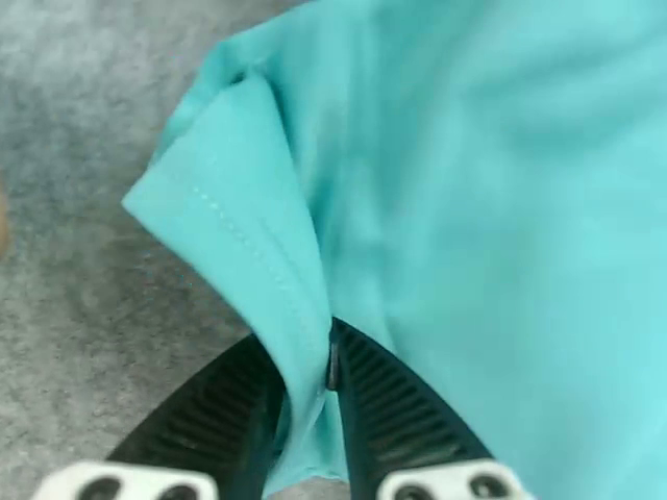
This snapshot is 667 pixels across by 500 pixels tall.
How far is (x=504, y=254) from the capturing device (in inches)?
5.60

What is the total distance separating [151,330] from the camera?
151 millimetres

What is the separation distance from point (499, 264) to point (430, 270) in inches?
0.83

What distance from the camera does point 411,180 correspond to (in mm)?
133

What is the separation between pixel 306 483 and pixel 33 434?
0.318 feet

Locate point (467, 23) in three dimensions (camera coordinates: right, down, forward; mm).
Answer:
(31, -57, 119)

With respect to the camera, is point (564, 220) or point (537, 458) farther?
point (537, 458)

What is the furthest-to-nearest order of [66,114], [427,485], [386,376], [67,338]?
[67,338] > [66,114] > [386,376] > [427,485]

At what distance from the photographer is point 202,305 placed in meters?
0.15

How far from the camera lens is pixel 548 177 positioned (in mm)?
135

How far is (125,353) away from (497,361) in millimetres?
121

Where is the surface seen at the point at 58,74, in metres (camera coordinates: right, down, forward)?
(-0.074, -0.046, 0.122)

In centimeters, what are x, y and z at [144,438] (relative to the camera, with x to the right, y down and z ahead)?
(-3.5, 3.3, 8.3)

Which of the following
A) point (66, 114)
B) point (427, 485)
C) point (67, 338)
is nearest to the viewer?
point (427, 485)

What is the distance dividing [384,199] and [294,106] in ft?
0.12

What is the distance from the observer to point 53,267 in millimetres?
140

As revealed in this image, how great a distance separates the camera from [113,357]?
15.3 cm

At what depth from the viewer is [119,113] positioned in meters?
0.13

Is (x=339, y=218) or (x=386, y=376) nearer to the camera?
(x=386, y=376)

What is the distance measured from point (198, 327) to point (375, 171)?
0.248 feet

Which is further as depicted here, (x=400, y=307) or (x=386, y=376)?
(x=400, y=307)

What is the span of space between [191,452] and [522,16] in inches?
4.87

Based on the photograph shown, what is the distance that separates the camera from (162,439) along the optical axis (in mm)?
84
